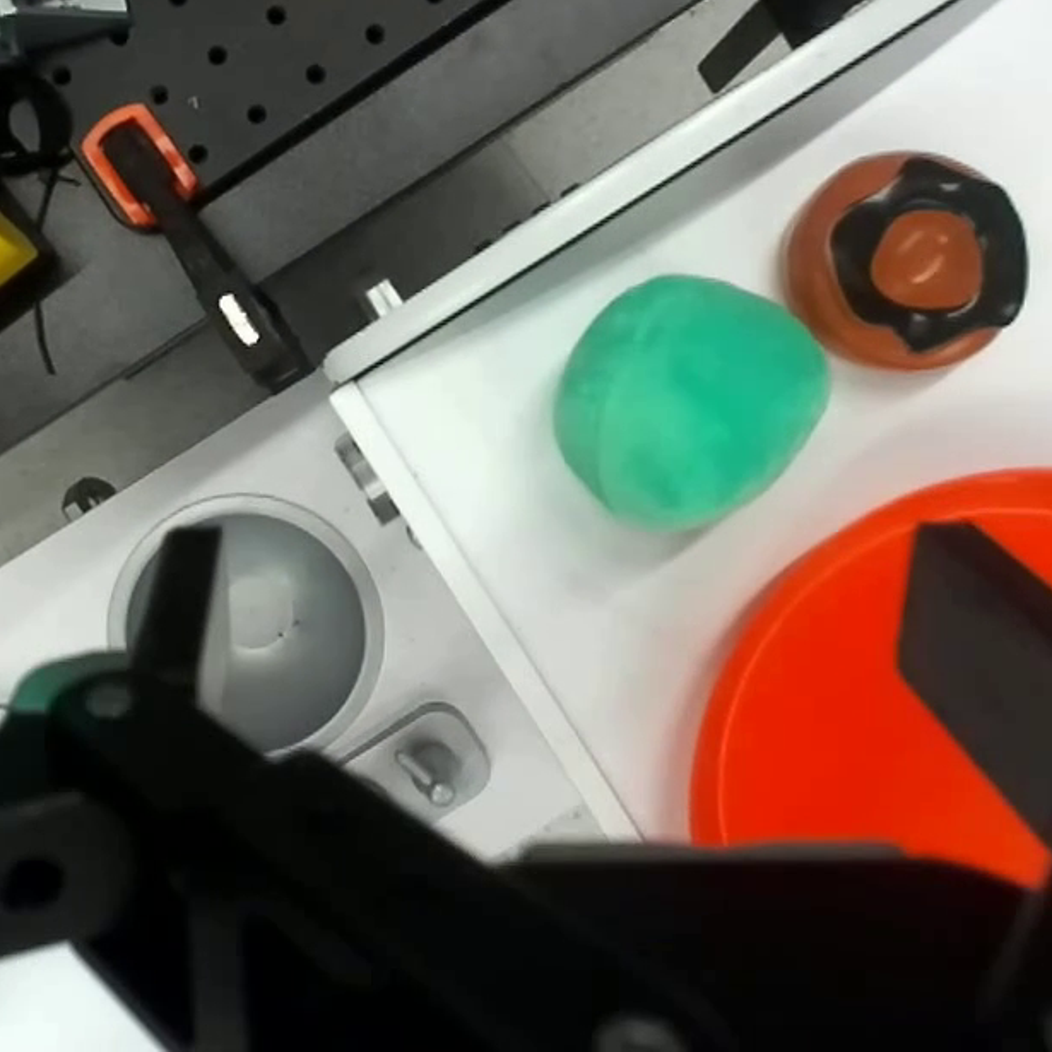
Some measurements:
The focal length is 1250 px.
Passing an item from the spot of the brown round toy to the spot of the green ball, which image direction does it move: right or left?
Left

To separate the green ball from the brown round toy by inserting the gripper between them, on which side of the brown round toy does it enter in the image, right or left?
Left

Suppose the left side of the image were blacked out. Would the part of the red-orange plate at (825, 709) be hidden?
No

